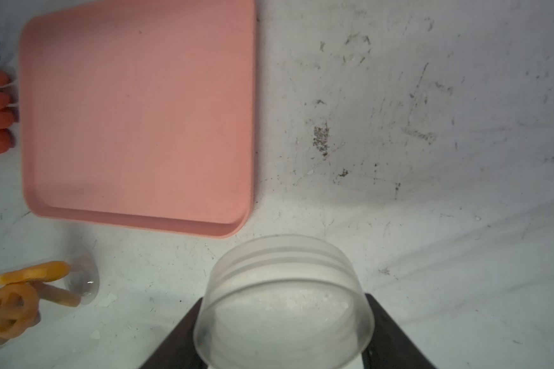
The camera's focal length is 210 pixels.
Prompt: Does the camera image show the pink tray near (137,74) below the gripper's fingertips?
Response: no

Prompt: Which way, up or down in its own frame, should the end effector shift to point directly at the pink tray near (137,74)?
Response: up

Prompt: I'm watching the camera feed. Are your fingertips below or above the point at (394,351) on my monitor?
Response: above

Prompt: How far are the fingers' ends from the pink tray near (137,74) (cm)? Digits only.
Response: 25.7

